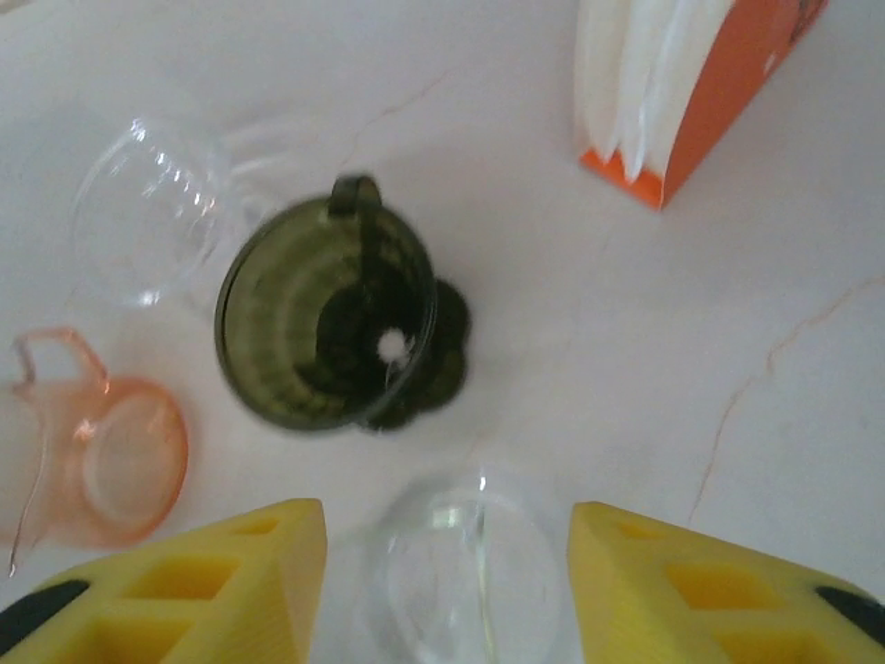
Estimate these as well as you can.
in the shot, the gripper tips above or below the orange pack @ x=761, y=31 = below
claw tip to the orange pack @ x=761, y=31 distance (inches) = 10
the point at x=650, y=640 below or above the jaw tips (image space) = below
